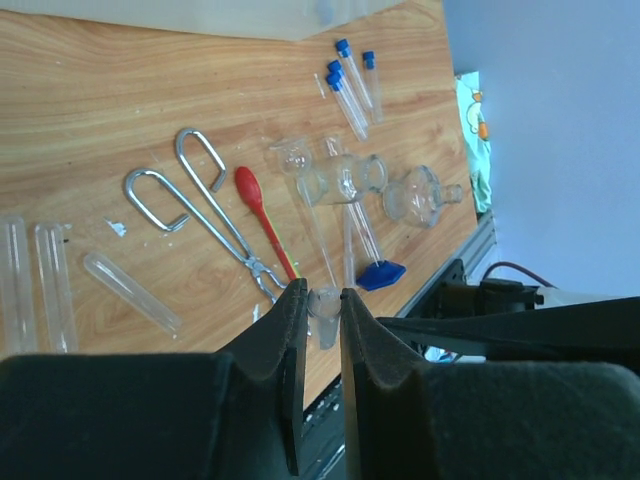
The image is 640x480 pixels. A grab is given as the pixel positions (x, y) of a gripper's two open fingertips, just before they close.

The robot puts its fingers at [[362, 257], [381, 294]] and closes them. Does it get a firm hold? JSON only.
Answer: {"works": true}

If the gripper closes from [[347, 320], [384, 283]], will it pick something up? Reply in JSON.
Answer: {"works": false, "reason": "slips"}

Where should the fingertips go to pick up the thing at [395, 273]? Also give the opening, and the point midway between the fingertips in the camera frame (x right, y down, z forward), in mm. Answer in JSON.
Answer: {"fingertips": [[360, 288], [388, 258]], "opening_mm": 66, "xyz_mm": [55, 33, 442]}

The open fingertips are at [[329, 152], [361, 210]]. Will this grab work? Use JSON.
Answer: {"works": true}

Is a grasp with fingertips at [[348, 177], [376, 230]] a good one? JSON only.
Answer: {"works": false, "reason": "finger_hits_object"}

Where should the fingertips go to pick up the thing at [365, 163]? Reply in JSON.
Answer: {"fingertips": [[327, 152], [366, 204]]}

